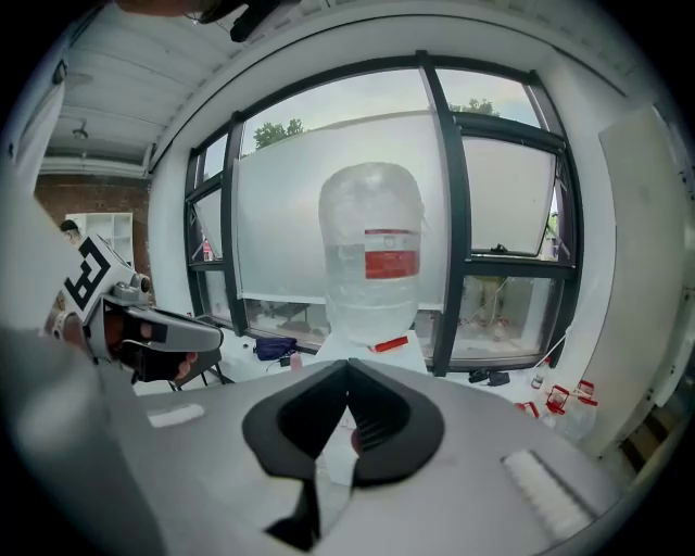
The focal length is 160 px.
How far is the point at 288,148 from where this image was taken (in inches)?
38.84

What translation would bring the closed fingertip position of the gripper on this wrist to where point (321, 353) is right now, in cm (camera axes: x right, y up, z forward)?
(-6.5, -16.4, 33.2)

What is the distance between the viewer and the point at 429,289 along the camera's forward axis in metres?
0.876

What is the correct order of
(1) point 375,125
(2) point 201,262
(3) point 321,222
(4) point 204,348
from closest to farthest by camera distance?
(4) point 204,348, (3) point 321,222, (1) point 375,125, (2) point 201,262

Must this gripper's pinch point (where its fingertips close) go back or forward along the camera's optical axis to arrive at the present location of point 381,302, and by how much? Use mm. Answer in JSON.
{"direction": "forward", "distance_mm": 226}

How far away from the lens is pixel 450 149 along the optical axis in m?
0.636

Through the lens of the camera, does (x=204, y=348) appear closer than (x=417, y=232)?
Yes

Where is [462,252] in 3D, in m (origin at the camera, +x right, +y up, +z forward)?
(0.575, 0.124, 0.723)

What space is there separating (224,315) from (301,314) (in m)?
1.139

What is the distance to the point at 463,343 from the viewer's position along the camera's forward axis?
3.058 feet

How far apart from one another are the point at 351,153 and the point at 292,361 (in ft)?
4.310

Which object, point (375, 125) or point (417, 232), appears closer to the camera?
point (417, 232)

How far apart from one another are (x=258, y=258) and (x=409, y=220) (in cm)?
123.5

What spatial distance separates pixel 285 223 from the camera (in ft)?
3.578

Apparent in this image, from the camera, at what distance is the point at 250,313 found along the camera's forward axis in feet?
4.673

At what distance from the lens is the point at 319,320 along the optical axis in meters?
1.184

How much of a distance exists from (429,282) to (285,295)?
994mm

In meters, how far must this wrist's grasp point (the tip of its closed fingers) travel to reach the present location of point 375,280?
0.230

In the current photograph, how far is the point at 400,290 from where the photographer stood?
0.330m

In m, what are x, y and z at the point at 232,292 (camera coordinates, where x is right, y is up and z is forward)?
(-1.018, -0.138, 1.287)

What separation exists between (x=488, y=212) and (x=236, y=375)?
2.096 metres

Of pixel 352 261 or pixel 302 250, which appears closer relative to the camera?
pixel 352 261

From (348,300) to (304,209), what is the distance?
0.892 m

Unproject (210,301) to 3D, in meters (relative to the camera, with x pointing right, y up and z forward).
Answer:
(-1.712, -0.302, 1.689)

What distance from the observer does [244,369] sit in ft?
3.275

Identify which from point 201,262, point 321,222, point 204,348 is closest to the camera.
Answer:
point 204,348

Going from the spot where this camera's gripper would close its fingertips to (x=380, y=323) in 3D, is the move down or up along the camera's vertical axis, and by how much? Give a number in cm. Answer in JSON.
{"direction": "down", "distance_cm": 4.7}
